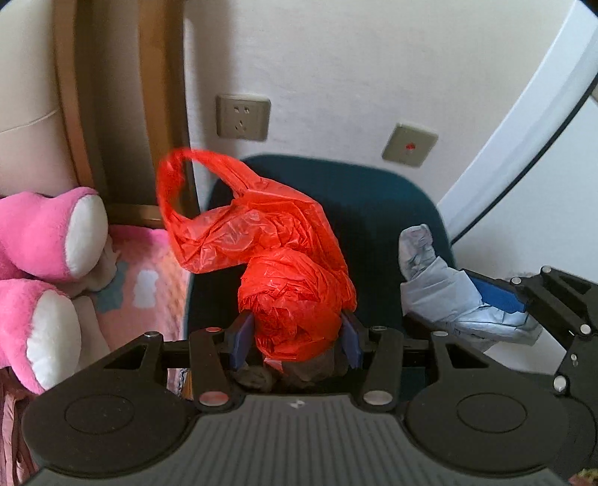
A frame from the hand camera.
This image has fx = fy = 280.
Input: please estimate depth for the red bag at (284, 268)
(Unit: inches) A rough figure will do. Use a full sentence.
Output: The distance from the camera to the red bag at (284, 268) is 6 inches.
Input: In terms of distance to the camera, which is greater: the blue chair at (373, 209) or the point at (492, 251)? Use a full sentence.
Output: For the blue chair at (373, 209) versus the point at (492, 251), the deeper object is the point at (492, 251).
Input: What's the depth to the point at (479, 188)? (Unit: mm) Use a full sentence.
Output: The z-distance from the camera to the point at (479, 188) is 453 millimeters.
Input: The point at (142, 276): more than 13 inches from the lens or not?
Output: yes
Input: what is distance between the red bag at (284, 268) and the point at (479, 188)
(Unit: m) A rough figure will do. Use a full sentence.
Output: The distance of the red bag at (284, 268) from the point at (479, 188) is about 0.50 meters.
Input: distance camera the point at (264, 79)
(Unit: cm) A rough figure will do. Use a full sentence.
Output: The point at (264, 79) appears at a camera distance of 35 centimeters.
